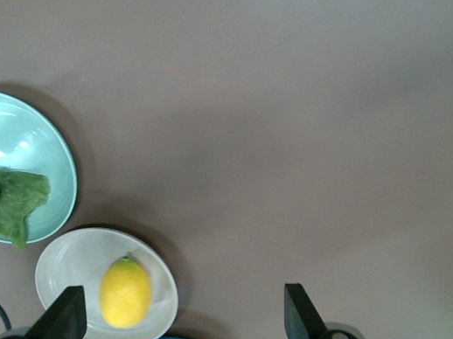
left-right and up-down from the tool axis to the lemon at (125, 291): Left by 8.4 centimetres / down by 11.2 centimetres
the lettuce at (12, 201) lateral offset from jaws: Left by 21.7 centimetres
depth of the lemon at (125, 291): 39.4 centimetres
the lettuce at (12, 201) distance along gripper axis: 23.3 centimetres
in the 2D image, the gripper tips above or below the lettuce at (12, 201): Below
